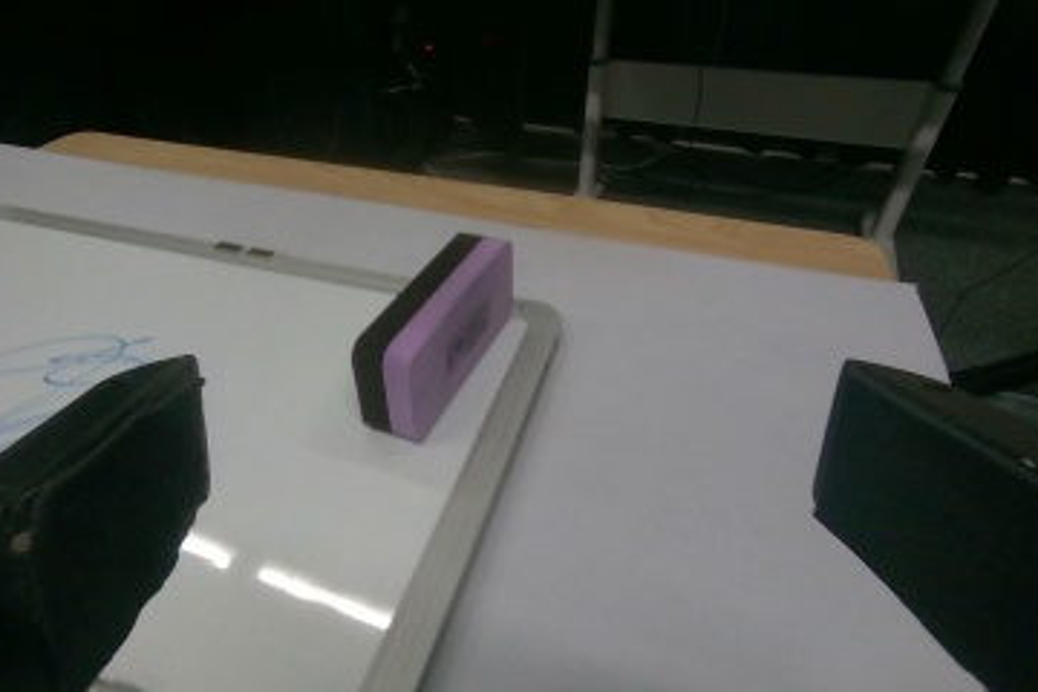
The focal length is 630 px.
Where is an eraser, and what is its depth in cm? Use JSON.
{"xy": [422, 344], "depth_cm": 25.5}
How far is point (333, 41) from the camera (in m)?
1.50
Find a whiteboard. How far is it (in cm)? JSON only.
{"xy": [33, 301], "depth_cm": 38.0}
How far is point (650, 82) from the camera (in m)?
1.59
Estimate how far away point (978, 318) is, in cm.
132.3
